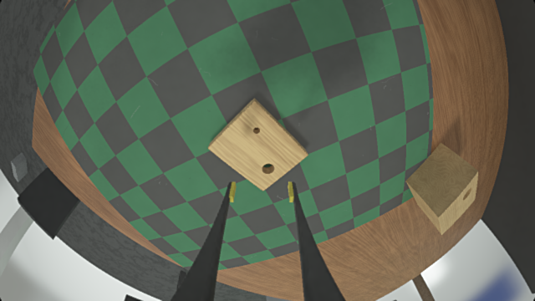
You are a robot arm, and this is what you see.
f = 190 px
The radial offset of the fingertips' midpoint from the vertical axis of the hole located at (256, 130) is 2.4 centimeters.
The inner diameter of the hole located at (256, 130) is 0.6 centimeters.
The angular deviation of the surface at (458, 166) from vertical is 0°.
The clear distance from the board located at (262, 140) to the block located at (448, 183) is 17.2 centimeters.
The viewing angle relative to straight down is 29°.
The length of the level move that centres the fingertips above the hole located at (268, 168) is 1.6 centimeters.
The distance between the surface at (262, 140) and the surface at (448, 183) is 23.9 centimeters.
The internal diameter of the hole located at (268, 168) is 1.2 centimeters.
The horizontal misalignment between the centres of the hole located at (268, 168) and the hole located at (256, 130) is 3.9 centimeters.
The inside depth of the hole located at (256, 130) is 0.9 centimeters.
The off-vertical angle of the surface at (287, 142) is 89°.
